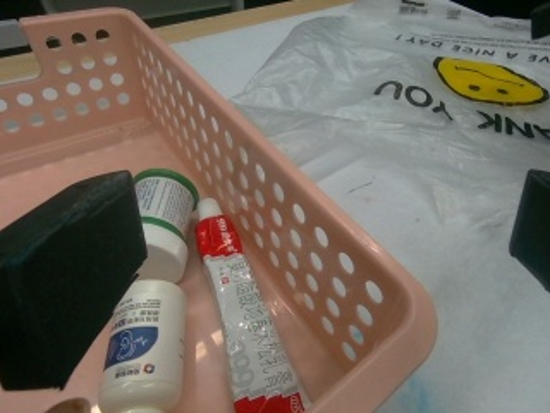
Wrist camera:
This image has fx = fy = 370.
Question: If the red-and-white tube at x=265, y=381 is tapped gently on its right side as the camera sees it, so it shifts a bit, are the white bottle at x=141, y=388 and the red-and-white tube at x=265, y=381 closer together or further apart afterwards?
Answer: Closer together

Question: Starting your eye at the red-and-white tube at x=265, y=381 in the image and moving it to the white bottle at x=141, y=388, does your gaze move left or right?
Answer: Left

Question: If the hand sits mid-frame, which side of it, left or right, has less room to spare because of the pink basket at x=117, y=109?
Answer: Left

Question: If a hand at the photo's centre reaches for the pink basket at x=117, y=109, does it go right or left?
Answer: Left

